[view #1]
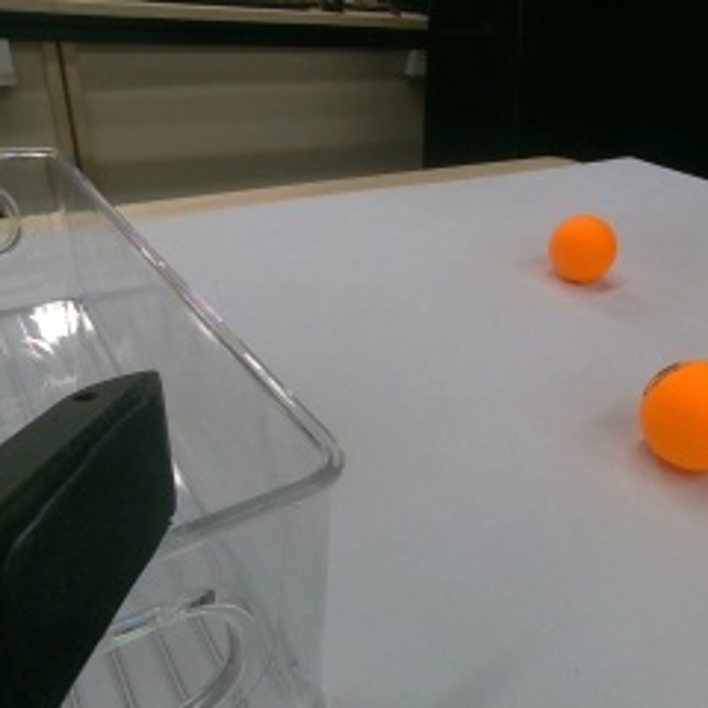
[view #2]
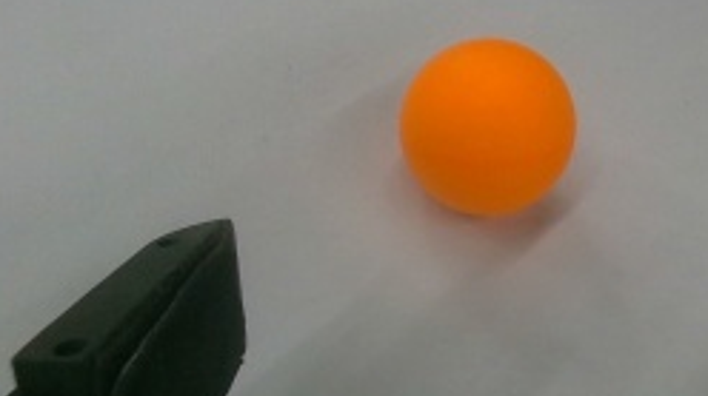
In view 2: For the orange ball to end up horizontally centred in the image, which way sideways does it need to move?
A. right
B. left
B. left
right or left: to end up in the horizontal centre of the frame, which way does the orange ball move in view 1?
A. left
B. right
A. left
